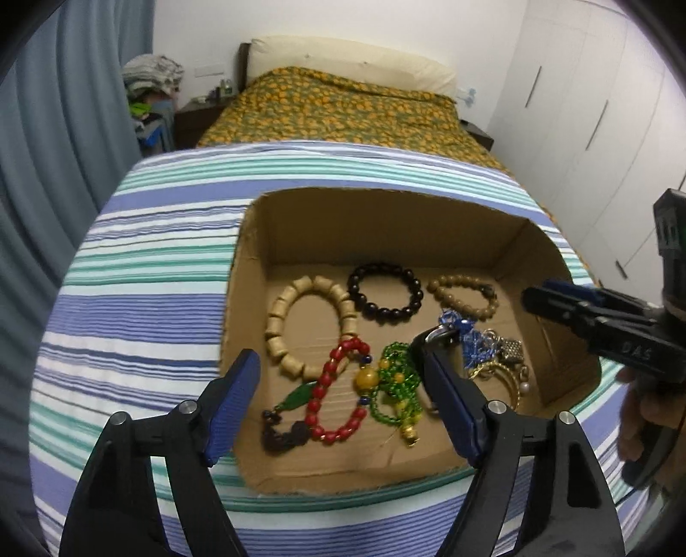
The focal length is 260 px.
Please report the distance between the lens and the spot at (350, 169).
Answer: 0.40 metres
So how far is the spot at (355, 56) from the spot at (363, 79)?
Answer: 0.20 metres
What's the z-distance of the dark nightstand seen at (193, 118) from the camera?
Answer: 1.47 metres
What depth does the camera see the spot at (363, 79) at?
Answer: 1.52 metres
